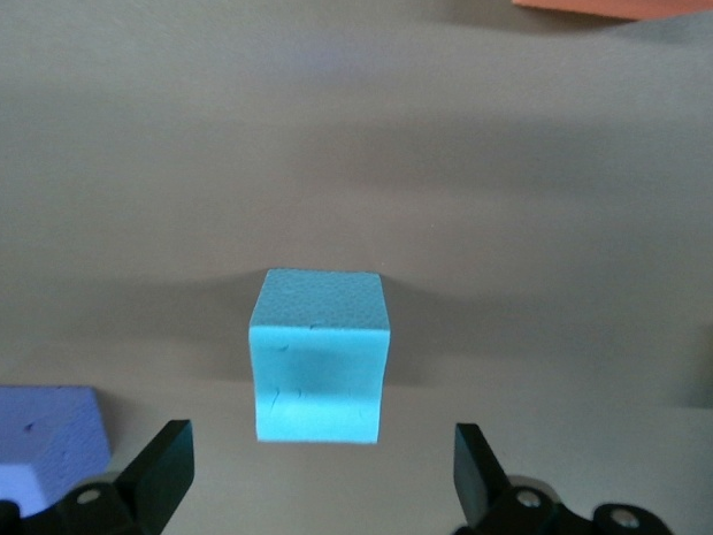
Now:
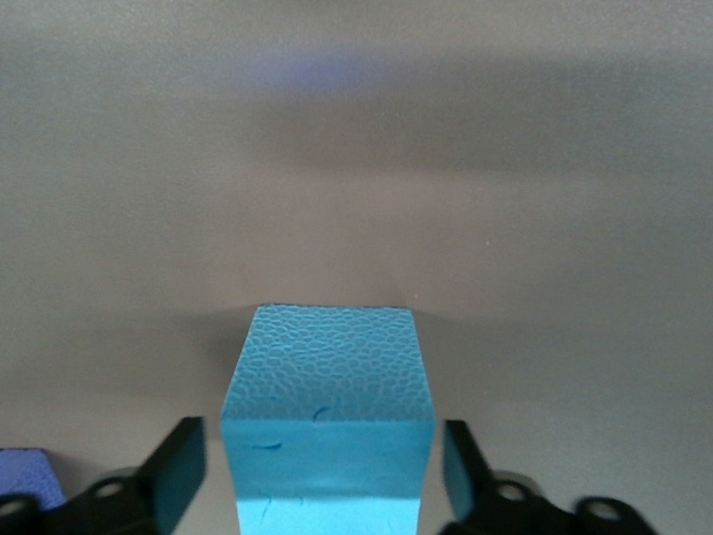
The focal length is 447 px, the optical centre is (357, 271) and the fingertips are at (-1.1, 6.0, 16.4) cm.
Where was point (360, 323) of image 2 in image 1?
[342, 281]
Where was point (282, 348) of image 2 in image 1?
[287, 292]
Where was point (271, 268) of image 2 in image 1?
[280, 241]
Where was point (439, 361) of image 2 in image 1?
[398, 313]
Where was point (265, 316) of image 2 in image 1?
[274, 275]
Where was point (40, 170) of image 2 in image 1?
[120, 168]
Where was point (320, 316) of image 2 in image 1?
[314, 276]
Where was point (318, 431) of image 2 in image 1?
[312, 338]
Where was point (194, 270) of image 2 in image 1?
[224, 242]
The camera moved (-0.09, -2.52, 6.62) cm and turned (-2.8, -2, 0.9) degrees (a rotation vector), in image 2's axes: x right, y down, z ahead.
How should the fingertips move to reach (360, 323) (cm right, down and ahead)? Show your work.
Same point in image 1: (342, 281)
Lens distortion: small
Without the rotation = (342, 281) rotated by (2.8, 2, -0.9) degrees = (358, 259)
Parallax in y = 259 - 323 = -64 px
Pixels from centre = 259 - 271 = -12 px
Depth = (focal length * move down - pixels from centre * move ahead) / parallax = (447 * (-2.52) - (-12) * 6.62) / (-64) = (-1126.44 - (-79.44)) / (-64) = -1047 / (-64) = 16.4 cm
Right of the camera = (x - centre x) * depth / focal length = (360 - 357) * 16.4 / 447 = 0.1 cm
Down from the camera = (y - centre y) * depth / focal length = (323 - 271) * 16.4 / 447 = 1.9 cm
From the fingertips = (right, down, depth) - fingertips = (0.1, 1.9, 16.4) - (-1.1, 6.0, 16.4) = (1.2, -4.1, 0.0) cm
Would the fingertips close on that exact spot? no
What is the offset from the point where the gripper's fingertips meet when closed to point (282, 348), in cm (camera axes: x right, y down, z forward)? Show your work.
Same point in image 1: (287, 292)
Lens distortion: small
Without the rotation = (287, 292) rotated by (2.8, 2, -0.9) degrees = (303, 271)
Parallax in y = 271 - 348 = -77 px
Pixels from centre = 271 - 271 = 0 px
Depth = (focal length * move down - pixels from centre * move ahead) / parallax = (447 * (-2.52) - 0 * 6.62) / (-77) = (-1126.44 - 0) / (-77) = -1126.44 / (-77) = 14.6 cm
Right of the camera = (x - centre x) * depth / focal length = (282 - 357) * 14.6 / 447 = -2.4 cm
Down from the camera = (y - centre y) * depth / focal length = (348 - 271) * 14.6 / 447 = 2.5 cm
From the fingertips = (right, down, depth) - fingertips = (-2.4, 2.5, 14.6) - (-1.1, 6.0, 16.4) = (-1.3, -3.5, -1.8) cm
Would the fingertips close on that exact spot? no
